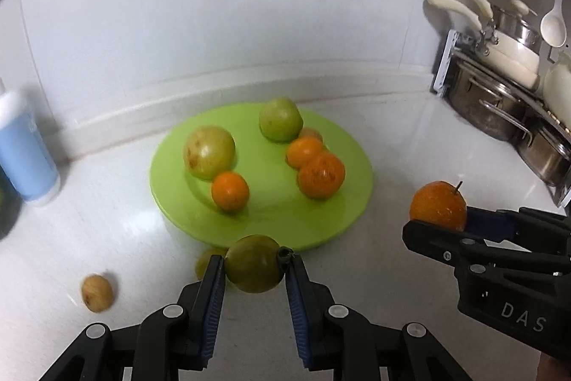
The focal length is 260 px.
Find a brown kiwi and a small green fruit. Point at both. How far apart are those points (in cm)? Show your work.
Brown kiwi: at (97, 292), depth ≈ 15.2 cm
Small green fruit: at (253, 264), depth ≈ 10.7 cm
Offset across the image ≈ 11.8 cm
Depth offset = 15.2 − 10.7 = 4.5 cm
Straight-line distance = √(offset across the image² + depth offset²) = √(11.8² + 4.5²) = 12.6 cm
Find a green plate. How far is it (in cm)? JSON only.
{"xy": [360, 184], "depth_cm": 23.4}
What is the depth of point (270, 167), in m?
0.27
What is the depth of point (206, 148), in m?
0.22
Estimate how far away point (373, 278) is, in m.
0.19
